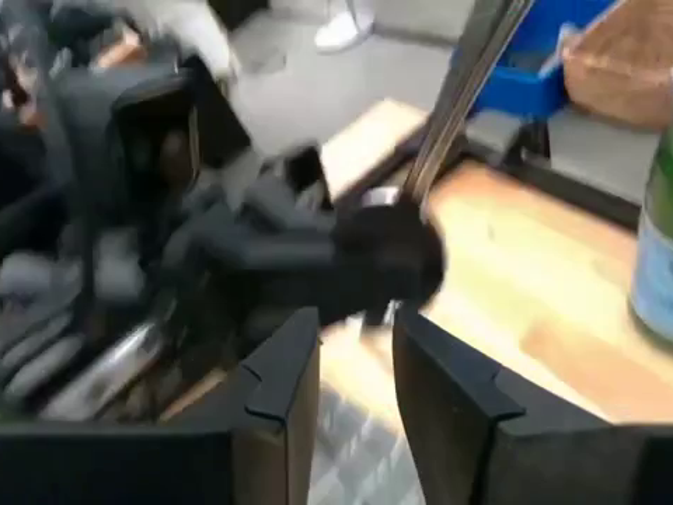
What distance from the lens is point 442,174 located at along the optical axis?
544 millimetres

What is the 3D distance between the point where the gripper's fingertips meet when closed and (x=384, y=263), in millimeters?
45

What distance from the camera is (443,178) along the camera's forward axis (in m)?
0.538

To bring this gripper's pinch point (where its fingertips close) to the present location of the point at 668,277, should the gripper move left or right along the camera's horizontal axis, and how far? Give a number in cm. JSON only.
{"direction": "right", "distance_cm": 18.7}

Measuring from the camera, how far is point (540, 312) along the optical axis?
393 mm

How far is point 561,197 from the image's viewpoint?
459mm

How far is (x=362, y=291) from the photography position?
15.5 centimetres

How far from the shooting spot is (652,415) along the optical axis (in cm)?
31.7

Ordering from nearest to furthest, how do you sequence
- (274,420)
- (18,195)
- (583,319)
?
(274,420) < (18,195) < (583,319)

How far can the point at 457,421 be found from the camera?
0.073 m

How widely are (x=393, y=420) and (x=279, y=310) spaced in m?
0.253

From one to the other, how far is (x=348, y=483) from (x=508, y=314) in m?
0.193

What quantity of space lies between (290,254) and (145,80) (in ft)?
0.298

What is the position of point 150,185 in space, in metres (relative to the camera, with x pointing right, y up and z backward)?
(-0.076, 0.027, -0.185)

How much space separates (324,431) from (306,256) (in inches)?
11.10

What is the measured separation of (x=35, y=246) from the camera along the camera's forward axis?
203 mm

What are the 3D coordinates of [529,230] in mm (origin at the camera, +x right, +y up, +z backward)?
(184, 21, -449)

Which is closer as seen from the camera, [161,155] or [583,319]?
[161,155]

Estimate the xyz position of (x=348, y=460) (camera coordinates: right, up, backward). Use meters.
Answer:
(0.009, -0.168, -0.370)

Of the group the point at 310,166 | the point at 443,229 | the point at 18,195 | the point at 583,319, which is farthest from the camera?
the point at 443,229

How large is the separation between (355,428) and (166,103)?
304 millimetres

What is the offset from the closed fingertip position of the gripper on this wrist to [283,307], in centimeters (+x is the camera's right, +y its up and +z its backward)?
(-2.4, -0.1, -5.5)

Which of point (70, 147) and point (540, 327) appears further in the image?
point (540, 327)

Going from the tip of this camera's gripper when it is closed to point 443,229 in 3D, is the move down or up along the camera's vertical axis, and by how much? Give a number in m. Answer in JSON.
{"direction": "up", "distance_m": 0.044}

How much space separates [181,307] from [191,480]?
13.3 cm

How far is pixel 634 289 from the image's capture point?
0.322 metres

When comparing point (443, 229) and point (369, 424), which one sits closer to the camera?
point (369, 424)
